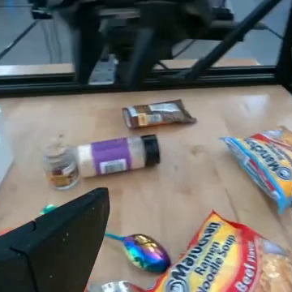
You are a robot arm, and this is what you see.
Query: Measured only along the gripper's pointing direction, how far away from the fingertips is the purple jar at <114, 154>? A rough figure will do. Spell it out.
Result: twenty-three centimetres
Query: In the left-right direction, how far is the purple jar at <114, 154> from the fingers? A rough figure will do. Spell it out.
Result: left nine centimetres
